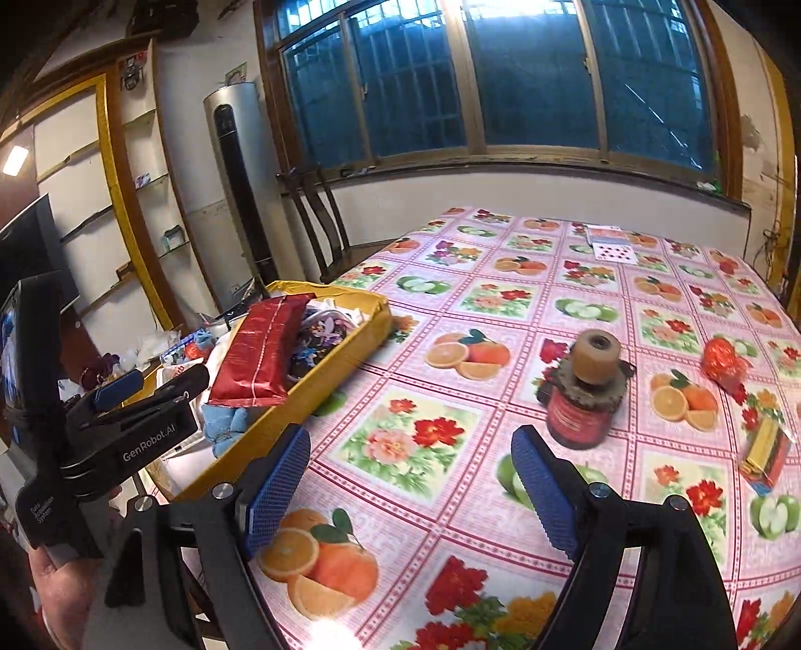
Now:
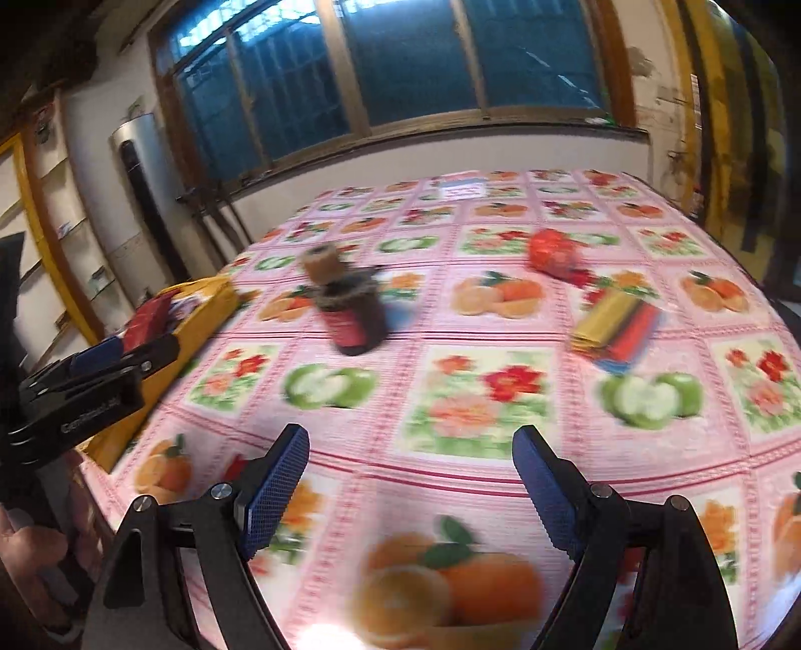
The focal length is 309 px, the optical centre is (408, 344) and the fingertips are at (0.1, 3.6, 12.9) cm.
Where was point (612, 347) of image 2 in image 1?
[767, 473]
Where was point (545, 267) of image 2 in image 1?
[718, 377]
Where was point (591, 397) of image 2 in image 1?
[747, 513]
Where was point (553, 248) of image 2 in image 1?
[728, 363]
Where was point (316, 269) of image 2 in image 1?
[597, 368]
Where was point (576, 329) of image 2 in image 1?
[746, 453]
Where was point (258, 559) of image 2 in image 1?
out of view
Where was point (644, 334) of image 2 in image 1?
[782, 462]
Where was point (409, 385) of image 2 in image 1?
[632, 492]
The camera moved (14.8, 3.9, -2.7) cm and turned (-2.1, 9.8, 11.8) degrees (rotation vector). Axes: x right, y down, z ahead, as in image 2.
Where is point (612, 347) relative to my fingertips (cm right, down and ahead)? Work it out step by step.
Match in image 1: (767, 473)
Lens distortion: too large to triangulate
Depth by eye ≈ 16.6 cm
Right of the camera ≈ 13.1 cm
Down from the camera ≈ 0.1 cm
Offset = (right, down, depth) - fingertips = (13.1, 0.1, 16.6) - (0.1, 3.6, 12.9) = (13.0, -3.5, 3.7) cm
Between the fingers? no
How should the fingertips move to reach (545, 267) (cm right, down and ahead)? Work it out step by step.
Match in image 1: (718, 377)
Lens distortion: too large to triangulate
Depth by eye ≈ 26.7 cm
Right of the camera ≈ 13.1 cm
Down from the camera ≈ -7.4 cm
Offset = (right, down, depth) - fingertips = (13.1, -7.4, 26.7) - (0.1, 3.6, 12.9) = (13.0, -11.0, 13.8) cm
Between the fingers? no
